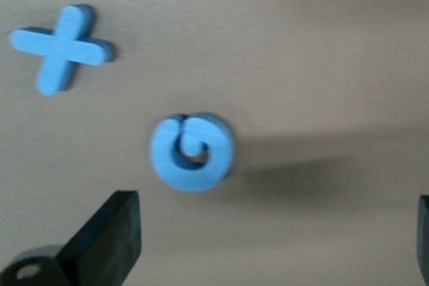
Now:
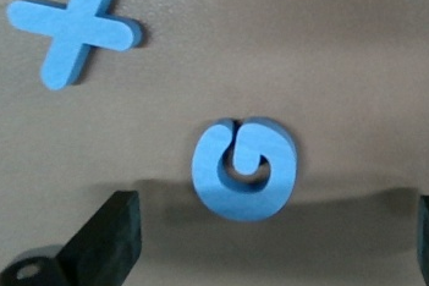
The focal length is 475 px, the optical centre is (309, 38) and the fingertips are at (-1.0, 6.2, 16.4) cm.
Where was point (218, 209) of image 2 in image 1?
[173, 183]
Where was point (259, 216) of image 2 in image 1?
[203, 187]
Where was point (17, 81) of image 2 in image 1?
[19, 88]
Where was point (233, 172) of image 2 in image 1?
[183, 154]
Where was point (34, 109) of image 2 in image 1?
[33, 110]
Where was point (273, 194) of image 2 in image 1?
[213, 170]
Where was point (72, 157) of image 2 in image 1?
[65, 145]
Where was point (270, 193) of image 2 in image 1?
[211, 169]
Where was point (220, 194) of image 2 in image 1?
[173, 172]
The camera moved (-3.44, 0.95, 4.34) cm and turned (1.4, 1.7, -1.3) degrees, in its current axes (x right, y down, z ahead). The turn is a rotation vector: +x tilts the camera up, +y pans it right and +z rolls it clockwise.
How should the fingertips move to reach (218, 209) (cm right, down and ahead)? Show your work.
Same point in image 1: (173, 183)
Lens distortion: small
Without the rotation = (173, 183) rotated by (-1.4, -1.7, 1.3) degrees = (153, 194)
Shift in x = 153 − 218 = -65 px
Pixels from centre = 153 − 309 = -156 px
Depth = (focal length × move right − pixels from centre × move ahead) / shift = (475 × (-3.44) − (-156) × 4.34) / (-65) = (-1634 − (-677.04)) / (-65) = -956.96 / (-65) = 14.7 cm
Right of the camera = (x − centre x) × depth / focal length = (218 − 309) × 14.7 / 475 = -2.8 cm
Down from the camera = (y − centre y) × depth / focal length = (209 − 38) × 14.7 / 475 = 5.3 cm
From the fingertips = (right, down, depth) − fingertips = (-2.8, 5.3, 14.7) − (-1.0, 6.2, 16.4) = (-1.8, -0.9, -1.7) cm
Between the fingers? maybe
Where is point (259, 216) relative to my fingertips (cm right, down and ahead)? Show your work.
Same point in image 1: (203, 187)
Lens distortion: small
Without the rotation = (203, 187) rotated by (-1.4, -1.7, 1.3) degrees = (184, 198)
Shift in x = 184 − 259 = -75 px
Pixels from centre = 184 − 309 = -125 px
Depth = (focal length × move right − pixels from centre × move ahead) / shift = (475 × (-3.44) − (-125) × 4.34) / (-75) = (-1634 − (-542.5)) / (-75) = -1091.5 / (-75) = 14.6 cm
Right of the camera = (x − centre x) × depth / focal length = (259 − 309) × 14.6 / 475 = -1.5 cm
Down from the camera = (y − centre y) × depth / focal length = (216 − 38) × 14.6 / 475 = 5.5 cm
From the fingertips = (right, down, depth) − fingertips = (-1.5, 5.5, 14.6) − (-1.0, 6.2, 16.4) = (-0.5, -0.7, -1.8) cm
Between the fingers? yes
